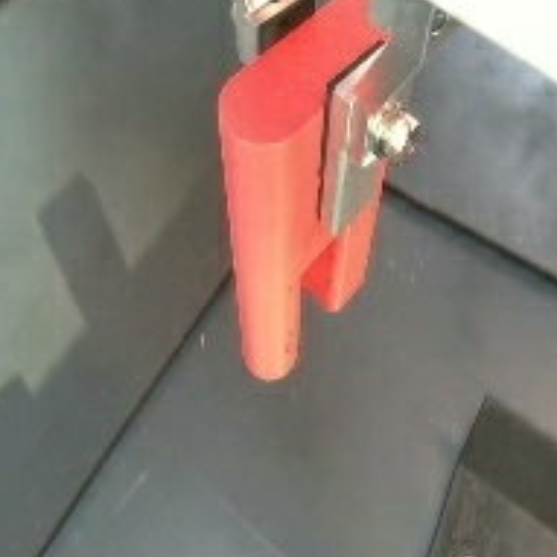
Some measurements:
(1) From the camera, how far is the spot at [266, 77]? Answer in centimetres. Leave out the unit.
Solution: 13.1
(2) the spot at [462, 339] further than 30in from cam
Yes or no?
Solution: No
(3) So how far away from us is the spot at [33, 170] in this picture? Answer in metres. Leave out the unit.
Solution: 0.295
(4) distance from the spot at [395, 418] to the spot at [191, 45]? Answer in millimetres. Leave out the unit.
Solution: 269
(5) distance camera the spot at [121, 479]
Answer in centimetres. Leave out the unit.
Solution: 32.2
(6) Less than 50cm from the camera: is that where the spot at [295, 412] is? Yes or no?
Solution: Yes
